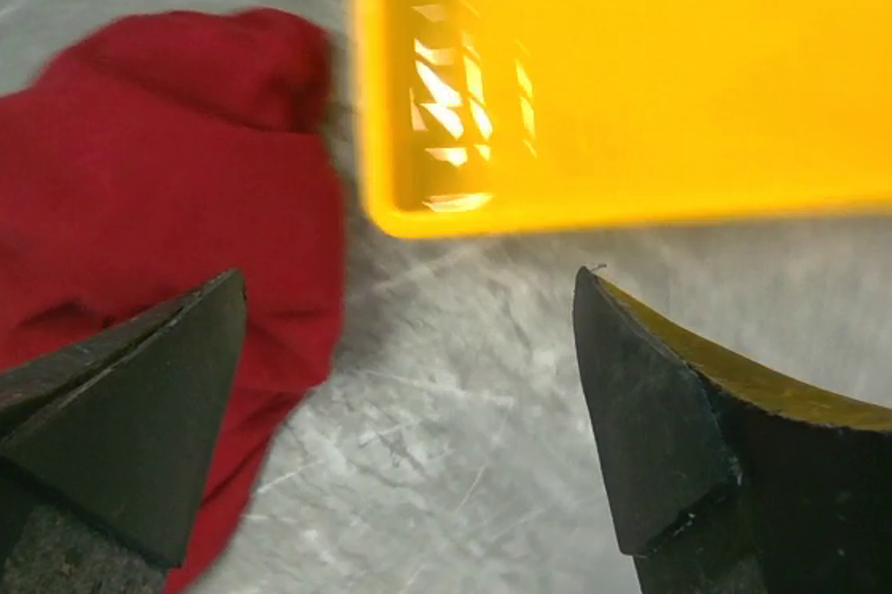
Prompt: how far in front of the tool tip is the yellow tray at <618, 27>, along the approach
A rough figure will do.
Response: ~0.21 m

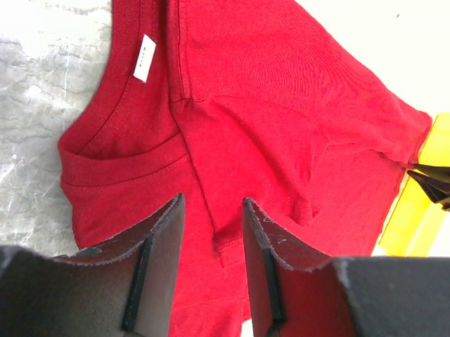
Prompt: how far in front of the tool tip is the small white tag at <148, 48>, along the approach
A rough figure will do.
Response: ~0.09 m

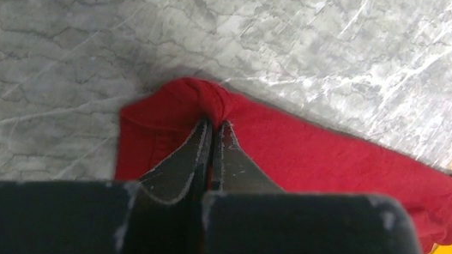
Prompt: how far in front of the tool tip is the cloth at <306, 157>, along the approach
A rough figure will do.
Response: ~0.03 m

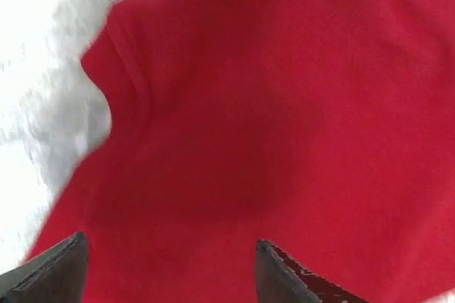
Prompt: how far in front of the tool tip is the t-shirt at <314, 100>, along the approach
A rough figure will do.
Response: ~0.08 m

